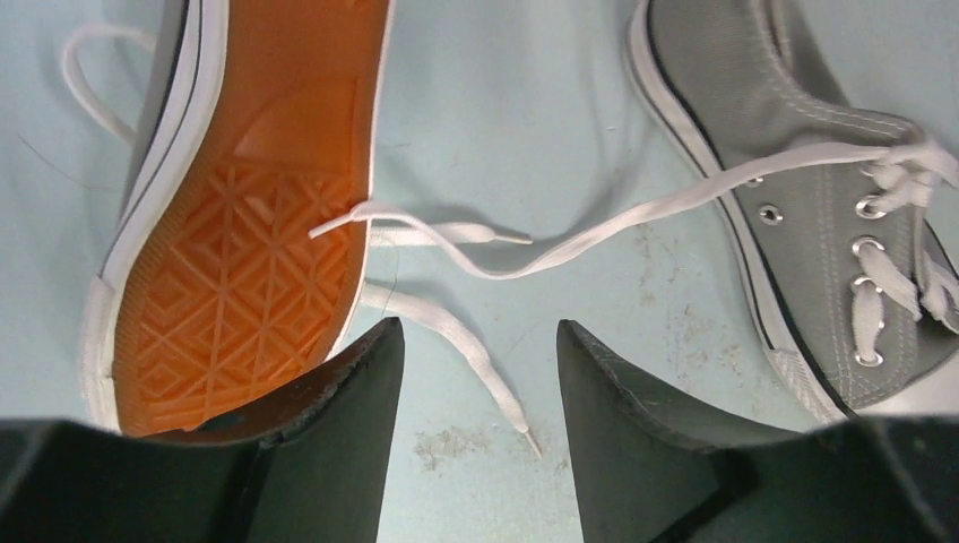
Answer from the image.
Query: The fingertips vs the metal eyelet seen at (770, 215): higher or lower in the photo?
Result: Lower
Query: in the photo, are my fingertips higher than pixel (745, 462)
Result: Yes
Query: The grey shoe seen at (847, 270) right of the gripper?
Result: Yes
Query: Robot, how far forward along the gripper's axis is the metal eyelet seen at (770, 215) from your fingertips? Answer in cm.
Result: 5.7 cm
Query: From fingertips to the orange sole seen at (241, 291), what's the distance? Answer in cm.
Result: 8.7 cm
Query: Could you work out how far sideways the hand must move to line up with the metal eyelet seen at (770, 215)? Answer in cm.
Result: Right: 11.6 cm
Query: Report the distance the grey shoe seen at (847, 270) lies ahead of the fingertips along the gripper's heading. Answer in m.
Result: 0.036 m
